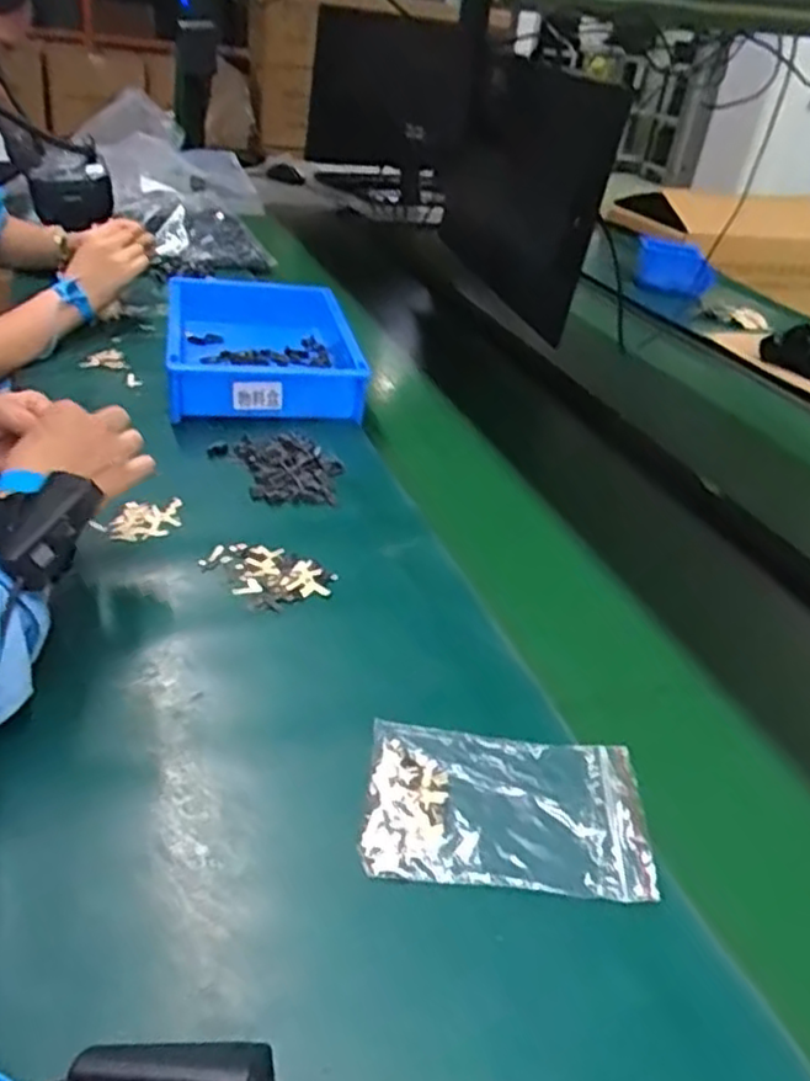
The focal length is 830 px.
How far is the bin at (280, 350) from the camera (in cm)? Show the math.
Edge pixels: (165, 365), (369, 365)
Actual span ≈ 21.8 cm
Apparent span = 369 − 165 = 204 px
Depth = focal length × actual span / apparent span = 830 × 21.8 / 204 = 88.7 cm
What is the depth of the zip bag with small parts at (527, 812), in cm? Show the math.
Edge pixels: (359, 835), (656, 866)
Actual span ≈ 16.9 cm
Apparent span = √((656 − 359)² + (866 − 835)²) = 299 px
Depth = focal length × actual span / apparent span = 830 × 16.9 / 299 = 46.9 cm
